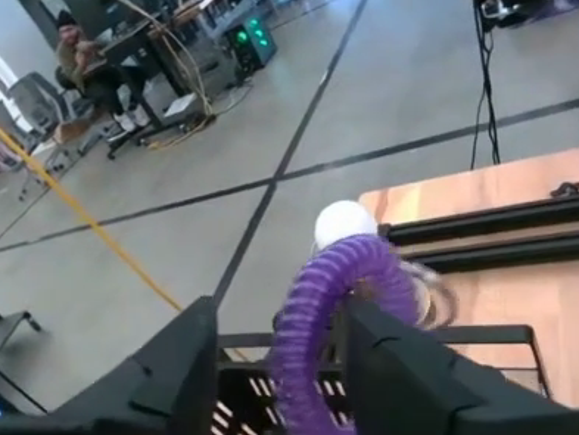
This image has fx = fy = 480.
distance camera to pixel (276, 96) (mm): 3890
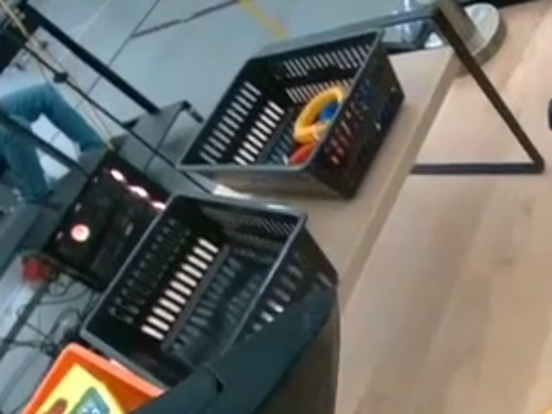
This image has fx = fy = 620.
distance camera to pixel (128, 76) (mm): 4664
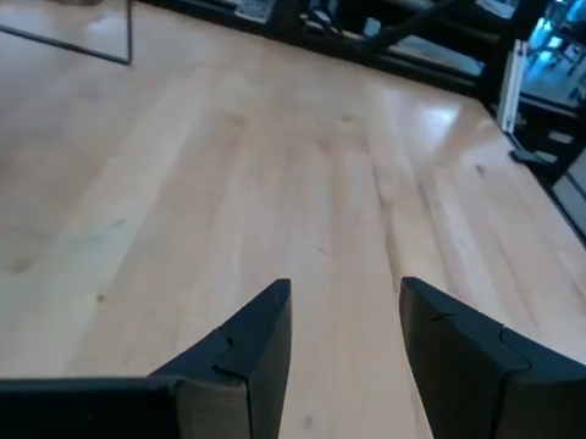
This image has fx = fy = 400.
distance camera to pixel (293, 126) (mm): 447
